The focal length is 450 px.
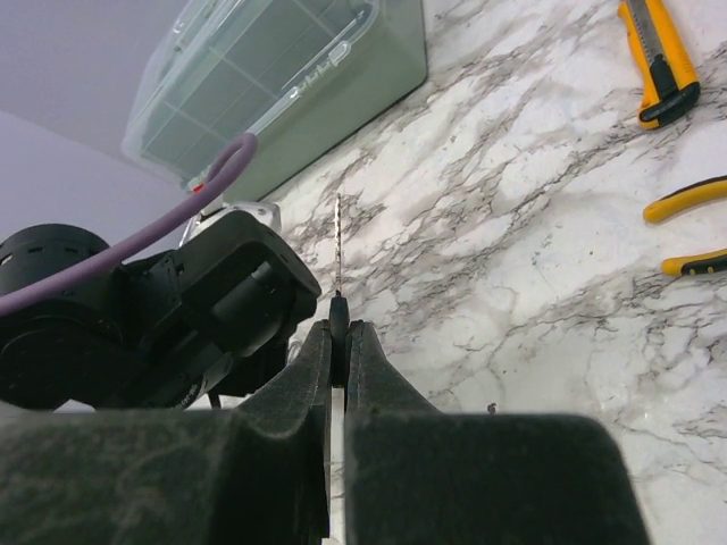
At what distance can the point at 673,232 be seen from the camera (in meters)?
0.294

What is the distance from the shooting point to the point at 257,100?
1.770 feet

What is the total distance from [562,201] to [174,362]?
0.307 m

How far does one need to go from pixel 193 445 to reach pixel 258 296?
208 mm

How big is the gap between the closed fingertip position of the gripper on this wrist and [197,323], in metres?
0.120

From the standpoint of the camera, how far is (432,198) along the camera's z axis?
1.525 feet

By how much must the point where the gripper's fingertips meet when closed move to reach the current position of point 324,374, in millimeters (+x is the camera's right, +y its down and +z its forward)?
(-4, 3, -47)

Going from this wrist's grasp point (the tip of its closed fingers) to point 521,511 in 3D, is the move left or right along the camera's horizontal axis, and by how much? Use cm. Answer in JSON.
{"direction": "right", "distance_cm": 1.6}

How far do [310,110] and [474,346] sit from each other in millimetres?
358

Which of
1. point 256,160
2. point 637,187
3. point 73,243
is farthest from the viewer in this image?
point 256,160

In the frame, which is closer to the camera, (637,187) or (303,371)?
(303,371)

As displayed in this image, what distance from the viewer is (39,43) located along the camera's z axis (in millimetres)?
679

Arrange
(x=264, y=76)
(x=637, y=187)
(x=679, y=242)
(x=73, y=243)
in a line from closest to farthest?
(x=73, y=243), (x=679, y=242), (x=637, y=187), (x=264, y=76)

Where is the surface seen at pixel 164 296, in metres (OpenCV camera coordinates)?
(-0.107, 0.011, 0.233)

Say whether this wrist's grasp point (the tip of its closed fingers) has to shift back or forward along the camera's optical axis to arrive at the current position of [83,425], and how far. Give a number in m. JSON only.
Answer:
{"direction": "back", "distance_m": 0.115}

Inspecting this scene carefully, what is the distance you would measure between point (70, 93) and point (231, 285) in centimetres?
76.4

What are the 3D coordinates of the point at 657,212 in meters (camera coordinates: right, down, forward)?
(0.195, -0.042, 0.296)

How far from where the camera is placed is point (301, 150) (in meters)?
0.629

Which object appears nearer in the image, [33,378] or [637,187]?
[33,378]

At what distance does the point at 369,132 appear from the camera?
0.584m

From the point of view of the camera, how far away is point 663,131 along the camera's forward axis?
1.046ft

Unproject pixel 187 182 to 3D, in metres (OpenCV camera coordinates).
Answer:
(-0.278, -0.145, 0.687)

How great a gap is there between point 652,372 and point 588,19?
314 mm

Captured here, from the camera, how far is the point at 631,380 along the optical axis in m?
0.286

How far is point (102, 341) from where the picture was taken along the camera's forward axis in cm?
20.6

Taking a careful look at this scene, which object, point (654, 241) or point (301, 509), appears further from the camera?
point (654, 241)

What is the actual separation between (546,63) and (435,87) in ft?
0.452
